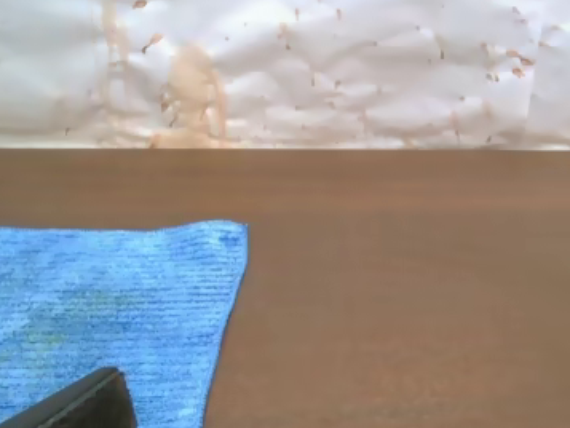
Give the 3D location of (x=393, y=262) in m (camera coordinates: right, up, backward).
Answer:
(0.090, -0.040, -0.419)

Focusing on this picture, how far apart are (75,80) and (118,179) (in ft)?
0.450

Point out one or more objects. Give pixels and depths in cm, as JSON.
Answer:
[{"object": "cloth", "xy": [21, 336], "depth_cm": 36.5}]

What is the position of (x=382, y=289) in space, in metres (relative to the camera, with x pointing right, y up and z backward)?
(0.075, -0.058, -0.391)

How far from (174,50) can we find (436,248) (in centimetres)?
36.4

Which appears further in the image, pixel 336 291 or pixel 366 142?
pixel 366 142

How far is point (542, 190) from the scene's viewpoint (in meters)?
0.519

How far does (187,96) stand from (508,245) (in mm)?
392

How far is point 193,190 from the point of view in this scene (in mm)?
543

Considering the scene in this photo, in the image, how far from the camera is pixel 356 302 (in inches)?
14.94

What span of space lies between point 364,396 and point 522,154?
1.384ft

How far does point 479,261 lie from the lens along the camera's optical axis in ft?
1.365

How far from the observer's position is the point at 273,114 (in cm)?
61.9

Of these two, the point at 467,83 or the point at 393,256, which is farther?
the point at 467,83

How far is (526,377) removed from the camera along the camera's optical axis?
0.309 meters

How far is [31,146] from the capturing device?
656mm

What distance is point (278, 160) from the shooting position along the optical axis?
0.602 metres

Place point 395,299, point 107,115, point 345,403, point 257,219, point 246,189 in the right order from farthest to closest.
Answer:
point 107,115
point 246,189
point 257,219
point 395,299
point 345,403
